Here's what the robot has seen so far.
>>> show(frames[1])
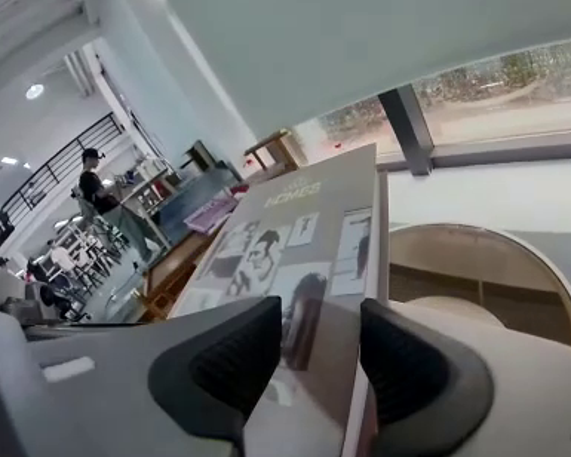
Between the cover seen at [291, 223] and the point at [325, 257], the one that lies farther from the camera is the cover seen at [291, 223].
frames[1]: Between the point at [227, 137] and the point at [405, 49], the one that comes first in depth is the point at [405, 49].
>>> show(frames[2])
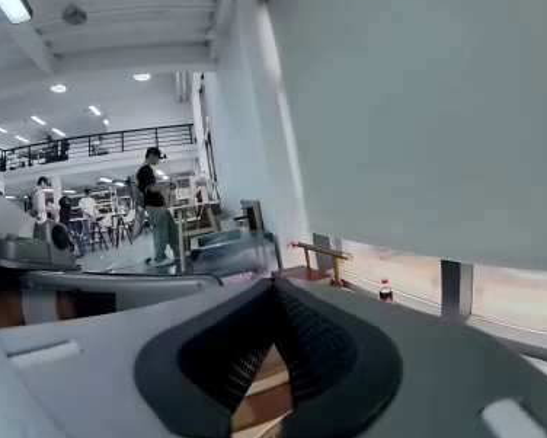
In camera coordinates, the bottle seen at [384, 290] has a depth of 87 centimeters.
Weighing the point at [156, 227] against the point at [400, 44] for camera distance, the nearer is the point at [400, 44].
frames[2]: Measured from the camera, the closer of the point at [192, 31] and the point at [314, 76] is the point at [314, 76].
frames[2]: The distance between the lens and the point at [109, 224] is 368 centimeters.
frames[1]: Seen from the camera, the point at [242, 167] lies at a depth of 133 centimeters.
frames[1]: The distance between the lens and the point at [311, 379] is 8 centimeters.
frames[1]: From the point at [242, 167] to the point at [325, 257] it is 130 centimeters.
